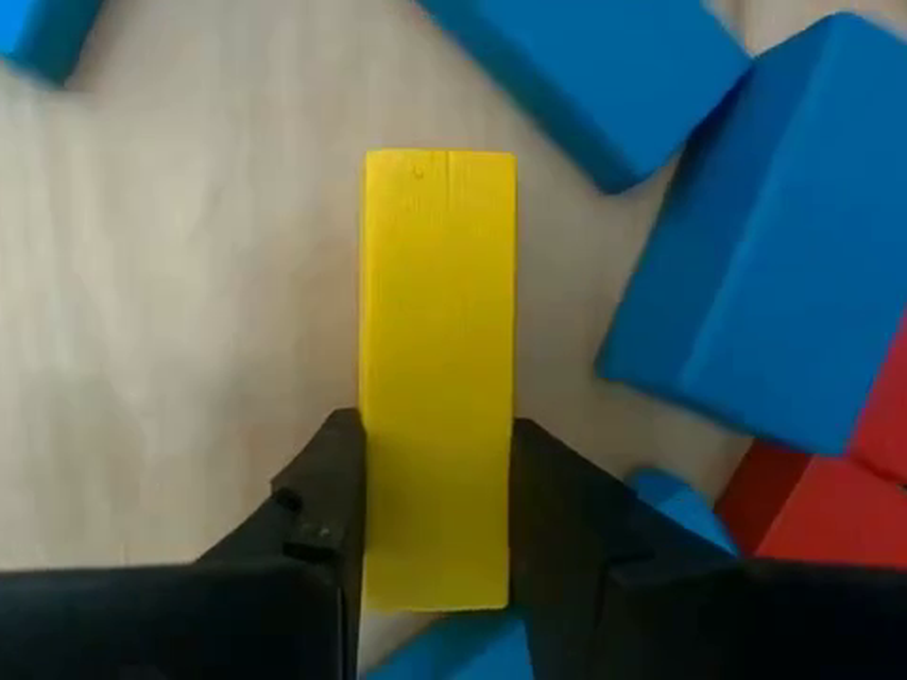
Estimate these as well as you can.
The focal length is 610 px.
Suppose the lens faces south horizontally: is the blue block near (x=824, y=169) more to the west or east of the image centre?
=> west
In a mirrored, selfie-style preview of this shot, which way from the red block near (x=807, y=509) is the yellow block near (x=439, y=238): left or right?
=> right
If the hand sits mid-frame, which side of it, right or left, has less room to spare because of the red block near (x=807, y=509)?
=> right
